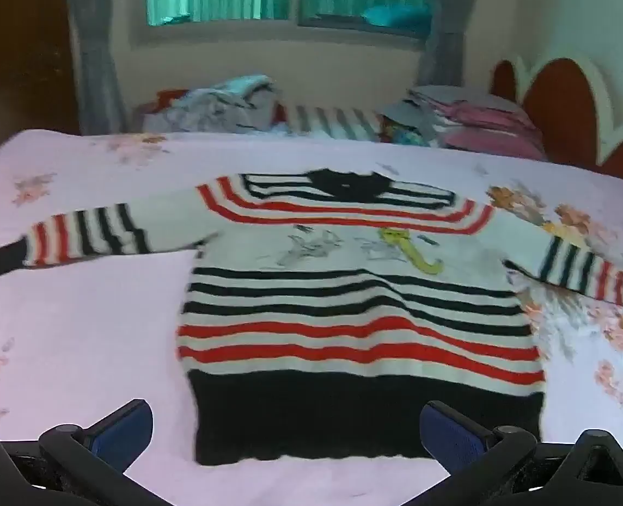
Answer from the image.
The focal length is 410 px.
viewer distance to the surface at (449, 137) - 131.6 centimeters
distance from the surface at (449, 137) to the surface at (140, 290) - 117.7 centimeters
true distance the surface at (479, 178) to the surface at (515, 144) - 66.6 centimeters
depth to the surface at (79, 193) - 65.8 centimeters
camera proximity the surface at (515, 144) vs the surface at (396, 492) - The surface at (396, 492)
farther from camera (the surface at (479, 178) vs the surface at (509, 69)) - The surface at (509, 69)
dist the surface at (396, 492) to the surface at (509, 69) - 221.8 centimeters
